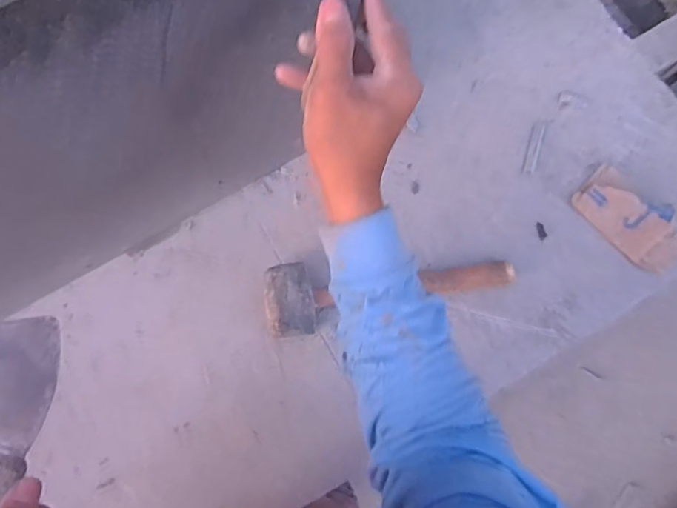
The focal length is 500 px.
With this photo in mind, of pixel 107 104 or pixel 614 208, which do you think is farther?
pixel 614 208

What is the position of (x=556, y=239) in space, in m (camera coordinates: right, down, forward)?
(0.308, -0.020, 0.709)

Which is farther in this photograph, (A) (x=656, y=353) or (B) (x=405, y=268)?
(A) (x=656, y=353)

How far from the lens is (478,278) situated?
678mm

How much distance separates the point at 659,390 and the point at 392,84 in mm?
1497

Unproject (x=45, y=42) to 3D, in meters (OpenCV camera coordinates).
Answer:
(-0.189, -0.137, 0.324)

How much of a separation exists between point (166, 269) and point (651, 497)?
56.49 inches

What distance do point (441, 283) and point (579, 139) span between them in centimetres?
30.8

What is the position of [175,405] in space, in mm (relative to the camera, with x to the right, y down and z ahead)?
(-220, 204, 677)

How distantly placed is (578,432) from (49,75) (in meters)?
1.522

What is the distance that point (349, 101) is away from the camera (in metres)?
0.319

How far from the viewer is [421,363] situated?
1.178ft

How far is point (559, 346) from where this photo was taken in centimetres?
70.2

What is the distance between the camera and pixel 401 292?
357 millimetres

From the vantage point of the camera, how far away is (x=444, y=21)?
78.1 centimetres

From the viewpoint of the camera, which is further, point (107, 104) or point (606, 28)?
point (606, 28)

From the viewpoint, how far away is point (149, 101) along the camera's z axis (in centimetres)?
43.1

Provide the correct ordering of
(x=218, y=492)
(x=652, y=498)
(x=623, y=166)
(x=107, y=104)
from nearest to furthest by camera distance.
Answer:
1. (x=107, y=104)
2. (x=218, y=492)
3. (x=623, y=166)
4. (x=652, y=498)

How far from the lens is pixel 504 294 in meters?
0.688

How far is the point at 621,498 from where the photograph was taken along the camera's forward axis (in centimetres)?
137.8

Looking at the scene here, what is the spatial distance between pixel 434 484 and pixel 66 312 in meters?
0.567

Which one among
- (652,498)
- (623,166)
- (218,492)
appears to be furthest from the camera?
(652,498)

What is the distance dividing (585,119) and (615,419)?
1.055 m
